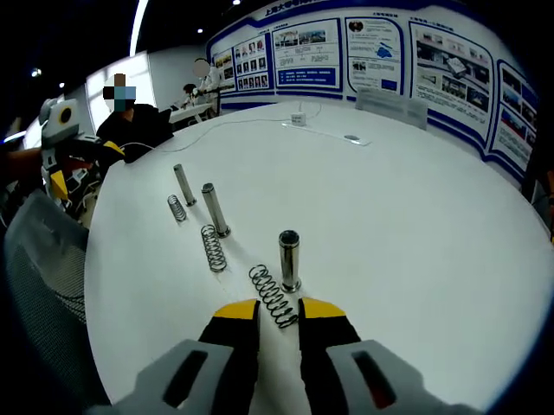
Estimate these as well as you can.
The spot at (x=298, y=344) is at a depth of ten centimetres.
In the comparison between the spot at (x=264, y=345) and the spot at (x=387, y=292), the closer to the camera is the spot at (x=264, y=345).
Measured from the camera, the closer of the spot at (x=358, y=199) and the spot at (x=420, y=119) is the spot at (x=358, y=199).
